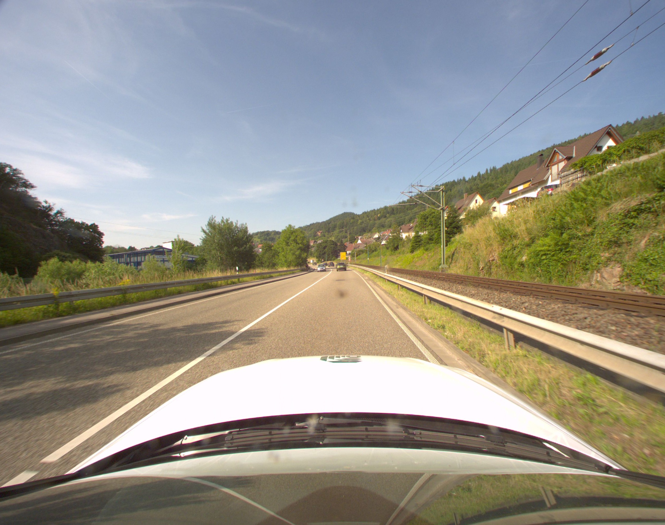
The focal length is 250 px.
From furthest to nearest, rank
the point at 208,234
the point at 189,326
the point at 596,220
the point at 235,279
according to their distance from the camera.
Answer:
the point at 208,234 → the point at 235,279 → the point at 596,220 → the point at 189,326

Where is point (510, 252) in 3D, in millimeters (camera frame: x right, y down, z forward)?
(9548, -482, 13722)

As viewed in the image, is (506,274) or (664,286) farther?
(506,274)

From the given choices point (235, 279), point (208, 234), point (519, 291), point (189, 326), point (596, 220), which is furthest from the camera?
point (208, 234)

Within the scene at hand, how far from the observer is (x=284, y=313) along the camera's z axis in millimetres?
7292

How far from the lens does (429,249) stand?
127ft

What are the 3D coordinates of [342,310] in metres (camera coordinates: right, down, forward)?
(0.16, 1.50, 7.65)

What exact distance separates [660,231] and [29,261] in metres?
111

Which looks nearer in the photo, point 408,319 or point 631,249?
point 408,319

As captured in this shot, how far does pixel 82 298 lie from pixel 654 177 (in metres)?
18.9

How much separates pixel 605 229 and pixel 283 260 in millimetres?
43757

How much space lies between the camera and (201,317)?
6936 millimetres

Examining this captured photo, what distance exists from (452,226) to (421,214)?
3979cm

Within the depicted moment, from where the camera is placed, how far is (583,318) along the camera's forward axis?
4.23 meters

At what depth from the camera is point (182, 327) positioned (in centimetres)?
590

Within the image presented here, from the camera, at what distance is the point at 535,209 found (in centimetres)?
1375

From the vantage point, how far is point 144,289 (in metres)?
10.4

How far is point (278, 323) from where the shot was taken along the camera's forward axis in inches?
241

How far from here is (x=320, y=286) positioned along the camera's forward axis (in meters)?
15.6

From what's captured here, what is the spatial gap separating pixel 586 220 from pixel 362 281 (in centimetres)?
1224

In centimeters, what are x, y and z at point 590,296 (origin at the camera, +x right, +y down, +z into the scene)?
(645, 89, 633)

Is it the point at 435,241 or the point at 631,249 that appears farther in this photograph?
the point at 435,241

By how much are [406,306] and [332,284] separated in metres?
9.39
